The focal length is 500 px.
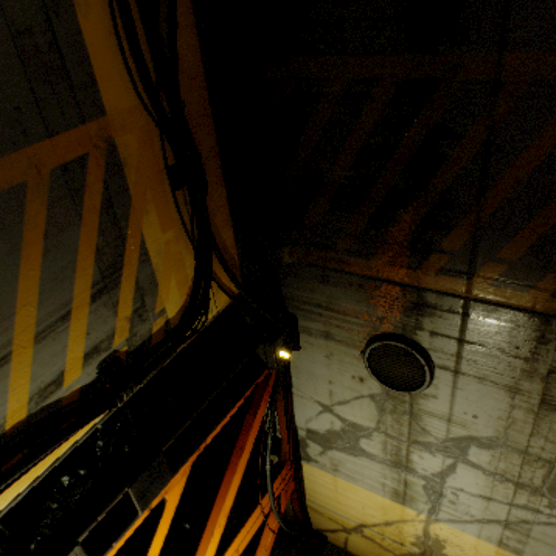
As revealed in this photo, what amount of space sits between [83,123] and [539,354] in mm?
4334

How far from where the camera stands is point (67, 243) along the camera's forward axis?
339cm

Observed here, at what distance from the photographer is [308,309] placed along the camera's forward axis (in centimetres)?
599

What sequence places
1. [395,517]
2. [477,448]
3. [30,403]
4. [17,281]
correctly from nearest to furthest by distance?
[17,281] < [30,403] < [477,448] < [395,517]

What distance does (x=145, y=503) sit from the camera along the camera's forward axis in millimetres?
4558

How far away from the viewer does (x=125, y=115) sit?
142 inches

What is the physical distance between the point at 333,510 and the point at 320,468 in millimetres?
1060

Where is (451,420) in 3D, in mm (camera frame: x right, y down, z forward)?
(2003, 1661, 5675)

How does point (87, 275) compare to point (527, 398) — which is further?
point (527, 398)

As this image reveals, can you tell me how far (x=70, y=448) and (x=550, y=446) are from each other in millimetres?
4695

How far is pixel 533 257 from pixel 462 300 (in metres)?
0.79

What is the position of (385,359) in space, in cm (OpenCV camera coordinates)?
(123, 95, 565)

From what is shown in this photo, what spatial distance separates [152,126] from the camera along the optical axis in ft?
12.6

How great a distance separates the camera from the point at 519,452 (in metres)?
5.38

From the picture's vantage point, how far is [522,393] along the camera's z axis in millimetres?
4981

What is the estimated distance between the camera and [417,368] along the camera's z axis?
5472mm

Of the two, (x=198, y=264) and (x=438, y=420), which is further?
(x=438, y=420)

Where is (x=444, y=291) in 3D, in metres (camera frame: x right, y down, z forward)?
(1.62, 0.15, 4.87)

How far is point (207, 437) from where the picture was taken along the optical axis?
17.3 ft

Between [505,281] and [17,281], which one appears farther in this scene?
[505,281]

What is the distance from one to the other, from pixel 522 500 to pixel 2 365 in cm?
573

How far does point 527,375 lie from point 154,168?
13.0 ft

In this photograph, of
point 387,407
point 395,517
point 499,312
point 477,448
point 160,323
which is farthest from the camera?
point 395,517
